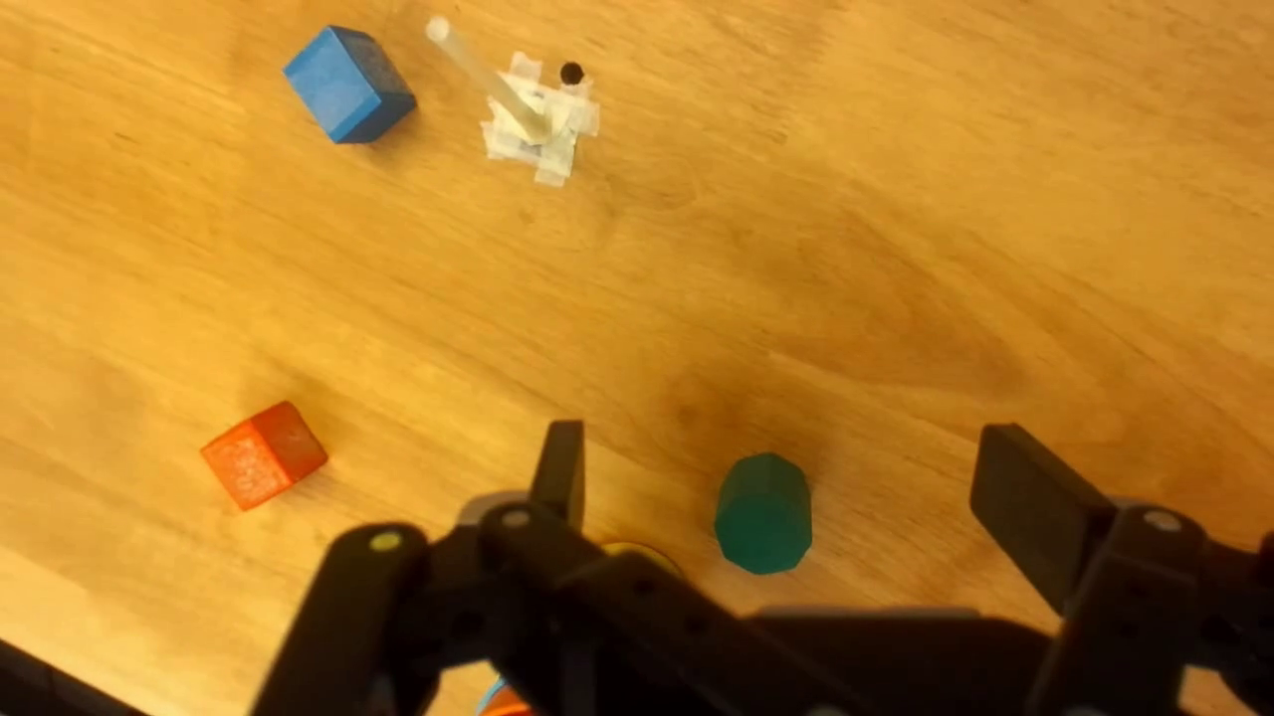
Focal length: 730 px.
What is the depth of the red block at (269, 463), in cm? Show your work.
True size ≈ 3.6 cm
Edges: (243, 422), (286, 488)
Apparent size = √((286 − 243)² + (488 − 422)²) = 79 px
Distance = focal length × true size / apparent size = 730 × 3.6 / 79 = 33.3 cm
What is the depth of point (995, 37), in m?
0.262
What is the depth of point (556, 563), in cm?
10.3
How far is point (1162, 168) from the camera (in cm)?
26.4
